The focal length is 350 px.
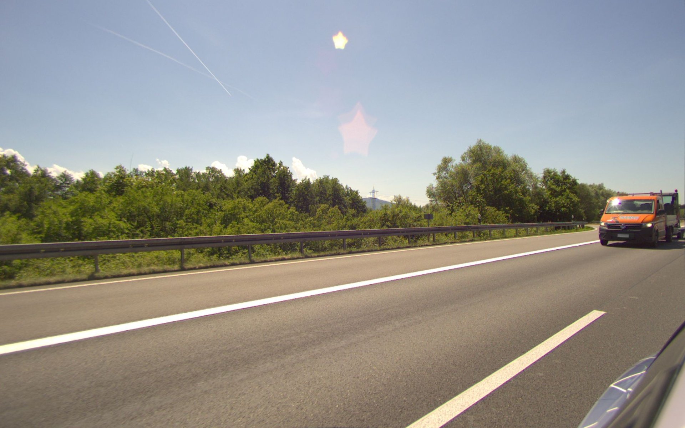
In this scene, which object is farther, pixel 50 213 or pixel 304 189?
pixel 304 189

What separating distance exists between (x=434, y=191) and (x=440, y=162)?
5.78 metres

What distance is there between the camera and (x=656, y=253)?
1241 cm

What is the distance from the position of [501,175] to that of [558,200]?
7772mm

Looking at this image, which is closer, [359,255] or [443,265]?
[443,265]

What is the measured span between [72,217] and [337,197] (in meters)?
62.3

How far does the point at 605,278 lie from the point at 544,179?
44495 millimetres

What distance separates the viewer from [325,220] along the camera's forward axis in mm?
21970

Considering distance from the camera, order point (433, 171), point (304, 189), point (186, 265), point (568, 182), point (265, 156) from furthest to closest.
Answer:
point (265, 156) > point (304, 189) > point (433, 171) > point (568, 182) > point (186, 265)

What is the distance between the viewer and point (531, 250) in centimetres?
1303

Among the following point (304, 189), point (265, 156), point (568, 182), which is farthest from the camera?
point (265, 156)

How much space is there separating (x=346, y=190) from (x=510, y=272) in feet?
228

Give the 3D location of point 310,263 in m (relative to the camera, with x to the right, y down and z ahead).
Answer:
(-0.79, 1.46, 10.03)

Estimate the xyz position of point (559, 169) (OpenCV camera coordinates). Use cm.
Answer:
(2750, -486, 4385)

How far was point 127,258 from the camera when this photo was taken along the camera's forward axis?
10.7 meters

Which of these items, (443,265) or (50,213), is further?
(50,213)

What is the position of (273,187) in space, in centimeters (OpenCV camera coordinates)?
(-1204, -413, 6618)

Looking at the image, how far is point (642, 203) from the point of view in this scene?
1748 cm

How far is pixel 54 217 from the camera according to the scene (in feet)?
41.4

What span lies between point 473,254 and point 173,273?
9408mm

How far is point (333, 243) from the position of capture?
15729 millimetres

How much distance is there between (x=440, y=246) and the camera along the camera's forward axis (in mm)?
15123

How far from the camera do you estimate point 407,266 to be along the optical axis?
31.0ft
